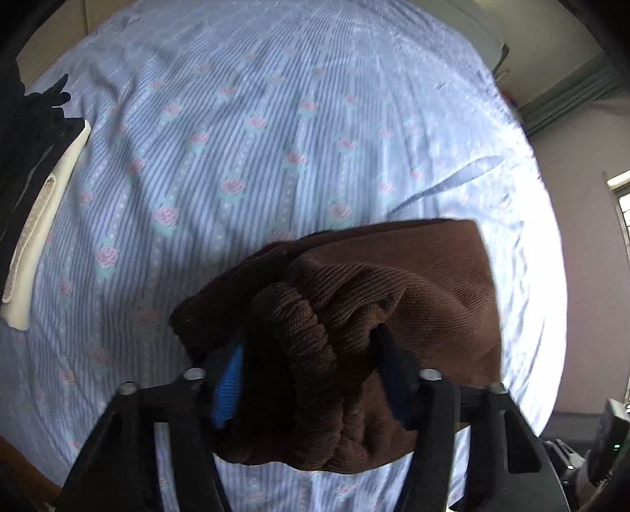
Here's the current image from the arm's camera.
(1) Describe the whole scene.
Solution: A crumpled brown ribbed garment lies on a surface covered with a blue striped, floral sheet, between the dark jaws of a gripper. Folded black and cream fabric items sit at the left edge. On the right, beyond the sheet, there is a pale wall and part of a bright window.
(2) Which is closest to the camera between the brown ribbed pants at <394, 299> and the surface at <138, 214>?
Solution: brown ribbed pants at <394, 299>
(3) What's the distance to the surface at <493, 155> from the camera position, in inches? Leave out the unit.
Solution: 15.6
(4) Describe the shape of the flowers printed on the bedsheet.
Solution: Small, rounded rose blooms
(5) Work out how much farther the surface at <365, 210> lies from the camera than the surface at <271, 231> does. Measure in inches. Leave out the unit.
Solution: 1.3
